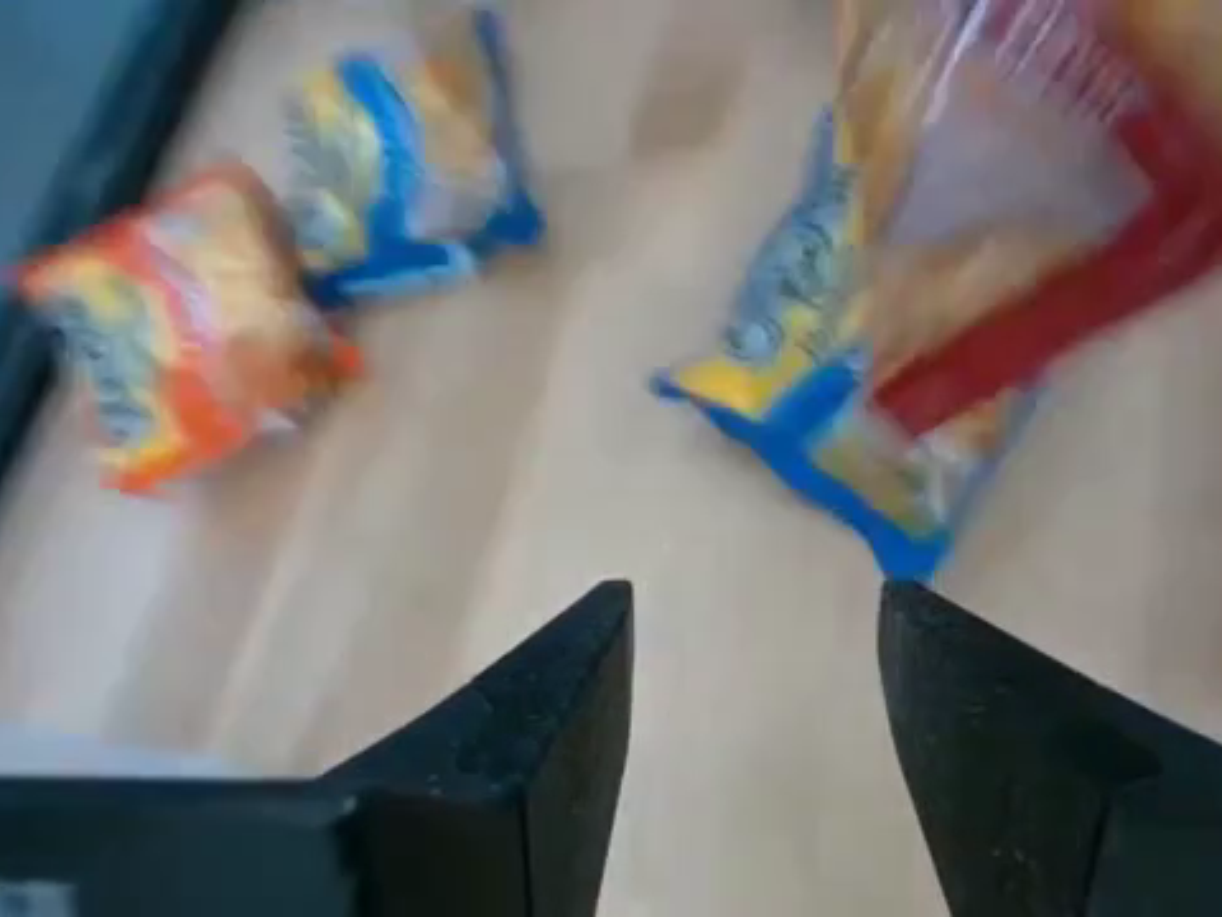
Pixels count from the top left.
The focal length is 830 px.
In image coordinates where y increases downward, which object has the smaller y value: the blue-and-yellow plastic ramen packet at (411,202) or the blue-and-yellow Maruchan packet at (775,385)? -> The blue-and-yellow plastic ramen packet
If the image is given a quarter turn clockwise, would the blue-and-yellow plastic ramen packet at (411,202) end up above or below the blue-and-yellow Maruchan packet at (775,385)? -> Above
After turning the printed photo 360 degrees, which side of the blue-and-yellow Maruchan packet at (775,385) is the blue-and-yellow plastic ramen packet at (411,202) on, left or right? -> Left
